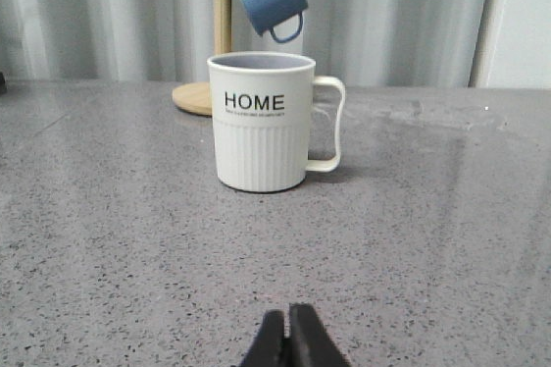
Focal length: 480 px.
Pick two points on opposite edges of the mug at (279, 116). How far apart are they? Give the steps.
Physical size ≈ 11.8 cm
Edges: (274, 52), (285, 189)
Size in pixels = √((285 − 274)² + (189 − 52)²) = 137 px
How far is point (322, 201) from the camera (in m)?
0.379
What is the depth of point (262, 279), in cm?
28.2
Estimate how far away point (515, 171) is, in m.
0.448
